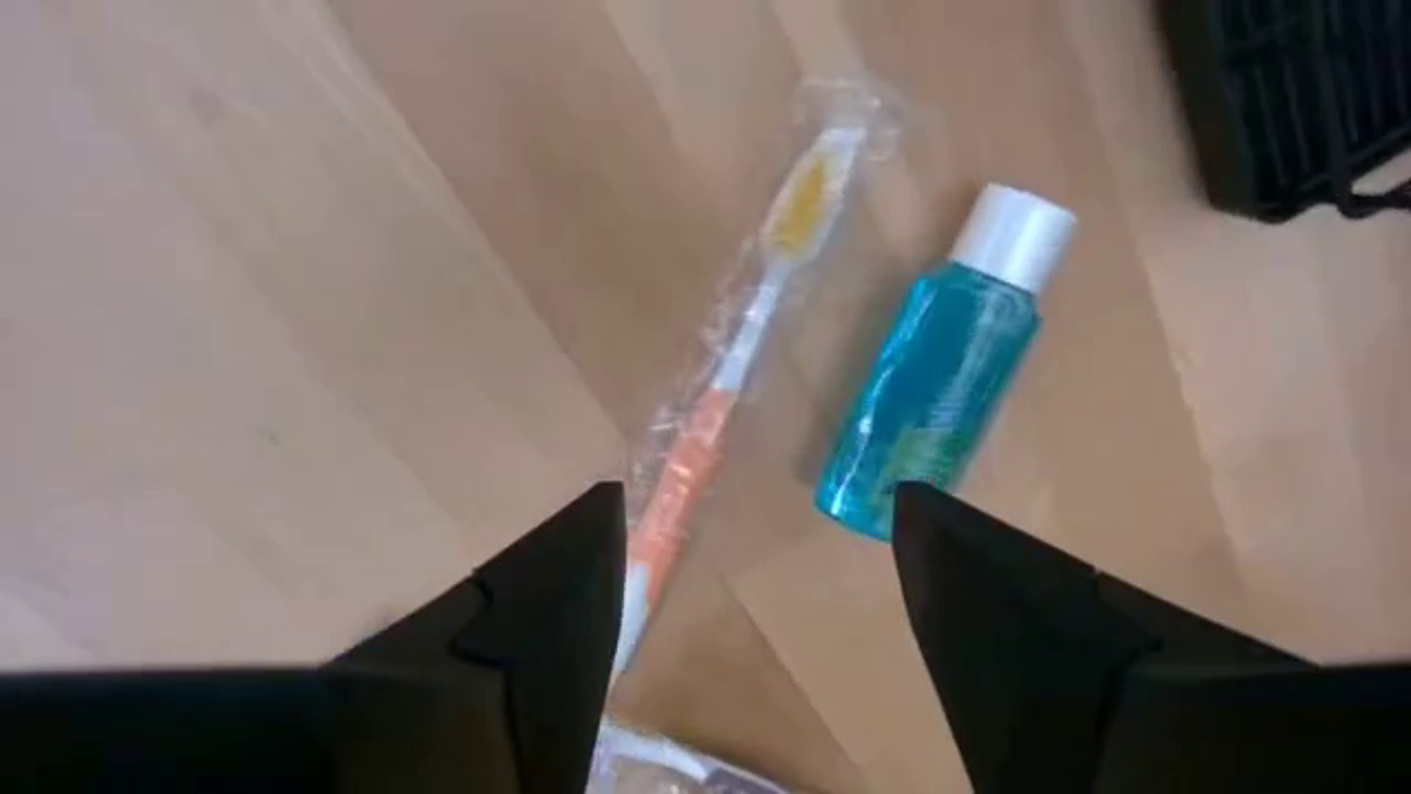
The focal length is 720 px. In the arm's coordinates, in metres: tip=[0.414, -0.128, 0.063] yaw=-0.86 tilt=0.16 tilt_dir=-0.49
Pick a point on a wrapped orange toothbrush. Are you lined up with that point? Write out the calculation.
Wrapped orange toothbrush: at (717, 431)
Going straight down, the gripper lands at: (701, 378)
Gap right in the picture ≈ 0.004 m
Gap up in the picture ≈ -0.014 m
Picture right, in the arm's axes = (cos(yaw), sin(yaw)) = (cos(-0.86), sin(-0.86)) = (0.652, -0.758)
Picture up, in the arm's axes = (-sin(yaw), cos(yaw)) = (0.758, 0.652)
Move = gap right · picture right + gap up · picture up = 0.004 · (0.652, -0.758) + (-0.014) · (0.758, 0.652) = (-0.008, -0.012) m
Goal = tip + move = (0.414, -0.128) + (-0.008, -0.012) = (0.406, -0.140) m
Distance to move = √((-0.008)² + (-0.012)²) = 0.014 m
Lined up (within 0.02 m)? 0.014 < 0.02, so yes
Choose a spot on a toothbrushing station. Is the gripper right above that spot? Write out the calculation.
Toothbrushing station: at (1295, 100)
Going straight down, the gripper lands at: (701, 378)
Gap right in the picture ≈ 0.144 m
Gap up in the picture ≈ 0.067 m
Picture right, in the arm's axes = (cos(yaw), sin(yaw)) = (cos(-0.86), sin(-0.86)) = (0.652, -0.758)
Picture up, in the arm's axes = (-sin(yaw), cos(yaw)) = (0.758, 0.652)
Move = gap right · picture right + gap up · picture up = 0.144 · (0.652, -0.758) + 0.067 · (0.758, 0.652) = (0.145, -0.065) m
Goal = tip + move = (0.414, -0.128) + (0.145, -0.065) = (0.559, -0.193) m
Distance to move = √(0.145² + (-0.065)²) = 0.159 m
Lined up (within 0.02 m)? 0.159 ≥ 0.02, so no
